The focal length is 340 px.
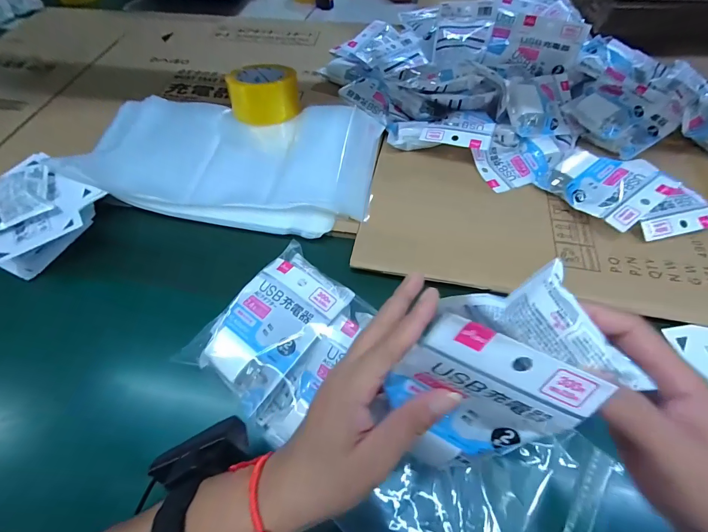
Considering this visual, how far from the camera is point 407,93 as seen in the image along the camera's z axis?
54.1cm

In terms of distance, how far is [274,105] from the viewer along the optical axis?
532 mm

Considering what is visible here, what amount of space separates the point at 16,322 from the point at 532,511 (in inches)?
31.53

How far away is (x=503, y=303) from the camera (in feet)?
0.689

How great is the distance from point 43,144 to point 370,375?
713 millimetres

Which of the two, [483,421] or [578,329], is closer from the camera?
[578,329]

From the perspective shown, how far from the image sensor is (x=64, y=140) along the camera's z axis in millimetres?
604

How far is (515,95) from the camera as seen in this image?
0.478m

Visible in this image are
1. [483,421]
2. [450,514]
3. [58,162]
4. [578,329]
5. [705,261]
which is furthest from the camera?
[58,162]

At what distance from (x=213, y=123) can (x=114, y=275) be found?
0.298 metres

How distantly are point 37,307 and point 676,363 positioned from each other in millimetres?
861

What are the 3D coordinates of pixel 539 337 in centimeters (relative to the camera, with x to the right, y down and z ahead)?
(10.6, 4.1, 19.5)

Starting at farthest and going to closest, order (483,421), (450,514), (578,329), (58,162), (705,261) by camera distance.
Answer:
(58,162) > (705,261) > (450,514) > (483,421) > (578,329)

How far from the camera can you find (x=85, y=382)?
0.805 m

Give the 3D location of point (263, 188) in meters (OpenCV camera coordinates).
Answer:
(-0.123, -0.105, 0.465)

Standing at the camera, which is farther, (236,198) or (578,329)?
(236,198)

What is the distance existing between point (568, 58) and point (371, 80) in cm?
29.4

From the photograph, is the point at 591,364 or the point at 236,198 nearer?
the point at 591,364

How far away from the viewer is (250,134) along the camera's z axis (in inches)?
21.03

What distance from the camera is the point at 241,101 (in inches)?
20.63

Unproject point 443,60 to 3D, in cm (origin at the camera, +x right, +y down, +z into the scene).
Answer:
(15.4, -35.4, 59.0)

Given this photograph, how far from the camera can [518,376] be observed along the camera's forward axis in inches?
6.76

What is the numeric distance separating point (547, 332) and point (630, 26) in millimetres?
869
